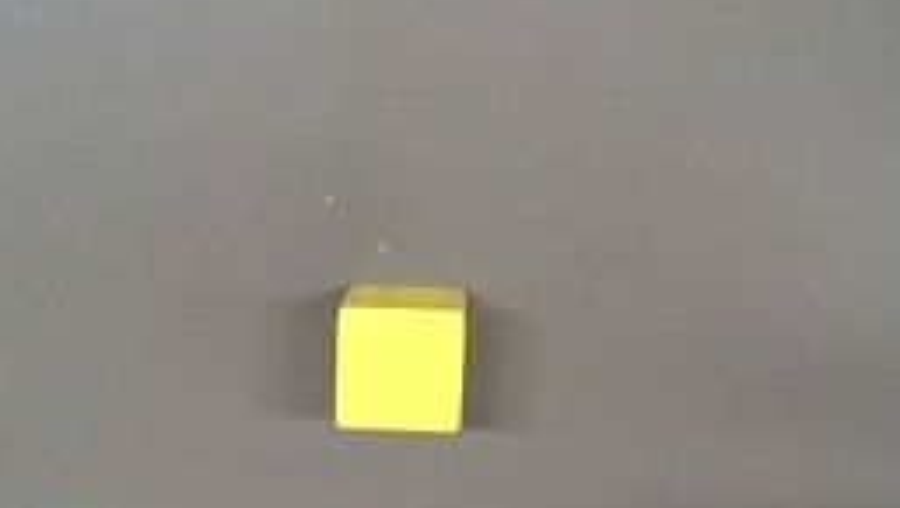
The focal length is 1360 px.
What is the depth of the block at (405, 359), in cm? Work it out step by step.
Real size ~ 5.4 cm
Edge pixels: (334, 359), (471, 359)
Apparent size = 471 - 334 = 137 px
Distance from the camera = focal length * real size / apparent size = 1360 * 5.4 / 137 = 53.6 cm
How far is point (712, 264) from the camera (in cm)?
57.4
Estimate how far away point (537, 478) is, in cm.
59.2
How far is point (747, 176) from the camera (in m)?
0.57
